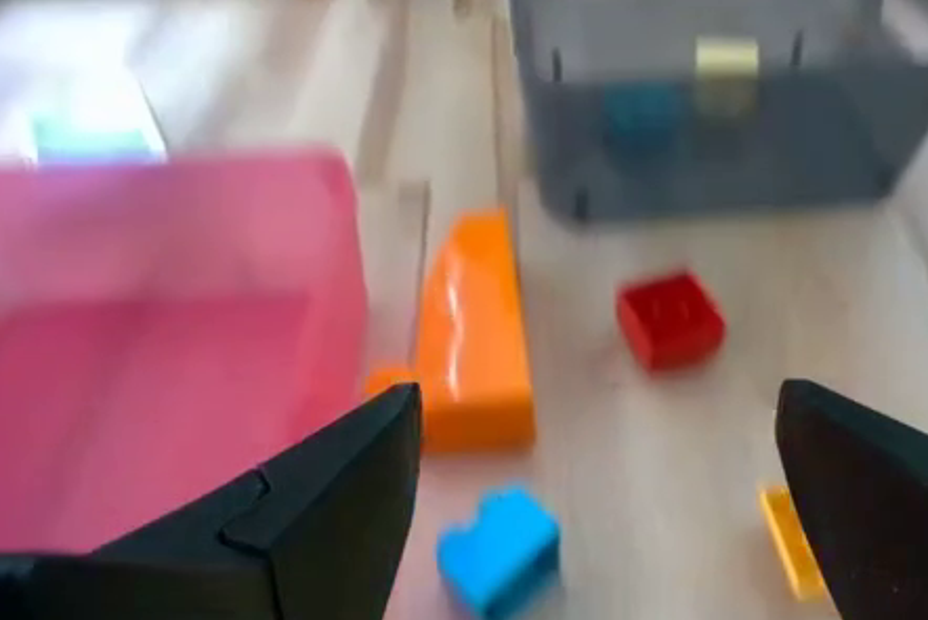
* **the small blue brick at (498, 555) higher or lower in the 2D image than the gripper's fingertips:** lower
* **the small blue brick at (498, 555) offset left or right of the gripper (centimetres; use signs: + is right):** -2.3
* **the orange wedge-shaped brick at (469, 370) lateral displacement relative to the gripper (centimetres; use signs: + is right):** -3.6
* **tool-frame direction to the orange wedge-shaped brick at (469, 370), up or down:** down
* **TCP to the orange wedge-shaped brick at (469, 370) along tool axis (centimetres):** 11.2
